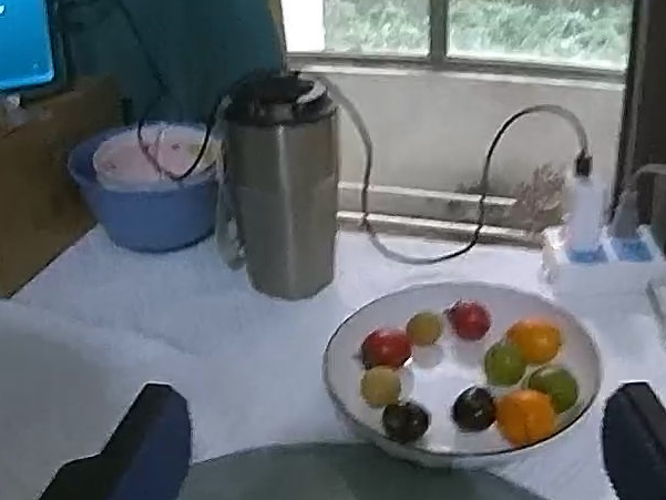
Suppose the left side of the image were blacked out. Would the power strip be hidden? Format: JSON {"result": "no"}
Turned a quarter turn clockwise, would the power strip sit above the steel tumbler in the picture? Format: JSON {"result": "no"}
